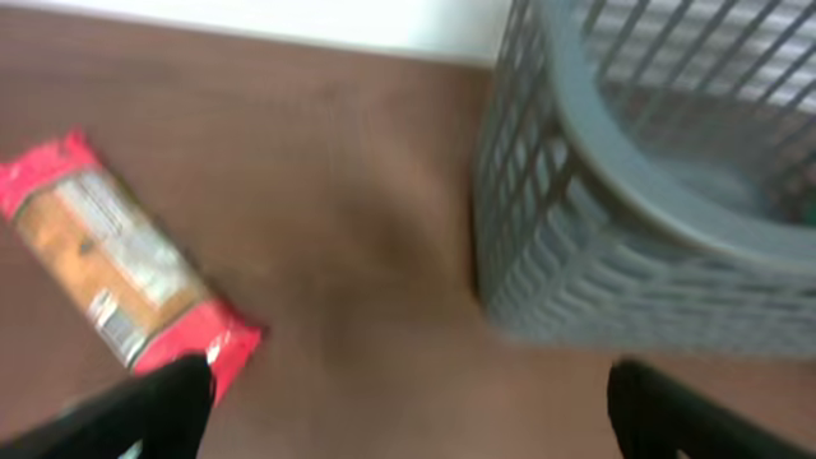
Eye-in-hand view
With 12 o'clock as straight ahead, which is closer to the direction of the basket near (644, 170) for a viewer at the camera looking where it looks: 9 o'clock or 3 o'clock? 3 o'clock
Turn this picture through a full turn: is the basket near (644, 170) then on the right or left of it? right
